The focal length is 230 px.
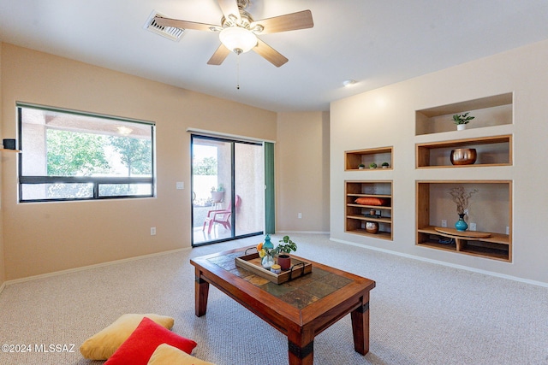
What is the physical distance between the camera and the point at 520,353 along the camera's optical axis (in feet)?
5.18

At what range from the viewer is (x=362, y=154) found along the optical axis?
14.9 feet

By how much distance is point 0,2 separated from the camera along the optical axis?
2.00 metres

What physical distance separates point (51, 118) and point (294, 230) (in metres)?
4.48

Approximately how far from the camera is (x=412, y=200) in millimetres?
3564

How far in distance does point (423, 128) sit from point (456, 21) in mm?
1730

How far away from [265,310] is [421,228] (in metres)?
3.20

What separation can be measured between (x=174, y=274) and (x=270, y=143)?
10.8ft

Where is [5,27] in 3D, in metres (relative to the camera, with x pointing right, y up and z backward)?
(-2.66, 1.53, -2.32)

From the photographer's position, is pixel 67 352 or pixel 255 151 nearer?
pixel 67 352

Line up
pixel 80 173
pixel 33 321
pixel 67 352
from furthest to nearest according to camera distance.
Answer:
pixel 80 173 → pixel 33 321 → pixel 67 352

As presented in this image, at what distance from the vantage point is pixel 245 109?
15.6 ft

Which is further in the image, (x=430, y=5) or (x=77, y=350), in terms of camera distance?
(x=430, y=5)

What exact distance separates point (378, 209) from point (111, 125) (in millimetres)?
4584

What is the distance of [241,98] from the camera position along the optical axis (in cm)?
441

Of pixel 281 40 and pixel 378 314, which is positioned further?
pixel 281 40

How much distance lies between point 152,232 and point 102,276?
885mm

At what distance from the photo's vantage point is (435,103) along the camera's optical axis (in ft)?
10.8

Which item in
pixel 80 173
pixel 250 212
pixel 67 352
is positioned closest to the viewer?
pixel 67 352

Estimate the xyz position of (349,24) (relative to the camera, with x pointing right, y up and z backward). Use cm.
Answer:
(74, 155, -229)

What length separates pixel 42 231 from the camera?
279 cm

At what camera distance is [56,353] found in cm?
159

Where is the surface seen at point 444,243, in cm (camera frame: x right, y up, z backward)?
(257, -91, -353)
